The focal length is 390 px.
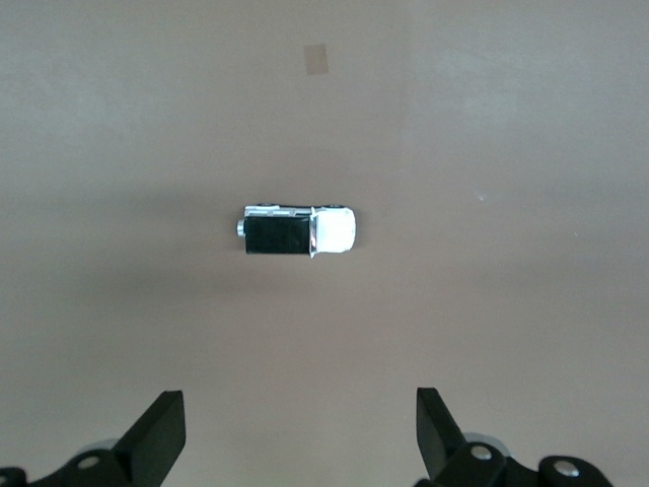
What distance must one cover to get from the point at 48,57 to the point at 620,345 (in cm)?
77.4

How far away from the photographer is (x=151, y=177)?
45.2cm

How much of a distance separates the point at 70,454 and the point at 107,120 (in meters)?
0.476

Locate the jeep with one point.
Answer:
(300, 232)

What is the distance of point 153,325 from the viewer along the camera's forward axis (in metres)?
0.506

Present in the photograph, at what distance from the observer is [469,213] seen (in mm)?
469

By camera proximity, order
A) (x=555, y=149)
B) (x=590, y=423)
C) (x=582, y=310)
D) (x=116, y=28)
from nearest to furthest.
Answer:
(x=116, y=28) → (x=555, y=149) → (x=582, y=310) → (x=590, y=423)

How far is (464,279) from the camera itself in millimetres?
493

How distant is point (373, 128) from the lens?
17.31 inches

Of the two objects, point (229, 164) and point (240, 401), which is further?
point (240, 401)

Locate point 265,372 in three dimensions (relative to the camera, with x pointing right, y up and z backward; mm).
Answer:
(-84, -169, -530)

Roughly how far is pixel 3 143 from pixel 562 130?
63.0 cm

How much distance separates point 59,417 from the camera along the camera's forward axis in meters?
0.545

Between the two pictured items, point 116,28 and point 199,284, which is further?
point 199,284

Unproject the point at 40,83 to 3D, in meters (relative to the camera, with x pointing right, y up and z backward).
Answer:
(-0.311, 0.177, -0.421)

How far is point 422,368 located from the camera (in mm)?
531

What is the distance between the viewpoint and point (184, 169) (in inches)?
17.73

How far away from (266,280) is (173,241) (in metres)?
0.121
